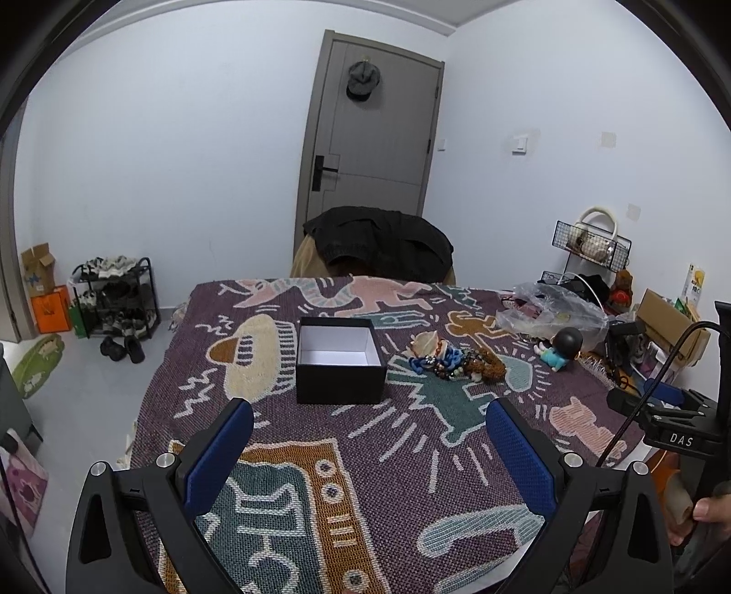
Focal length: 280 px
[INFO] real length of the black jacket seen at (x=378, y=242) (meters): 0.49
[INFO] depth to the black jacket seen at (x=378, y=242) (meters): 0.86
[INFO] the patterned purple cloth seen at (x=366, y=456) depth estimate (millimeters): 270
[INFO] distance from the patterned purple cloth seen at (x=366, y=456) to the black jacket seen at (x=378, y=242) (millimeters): 703
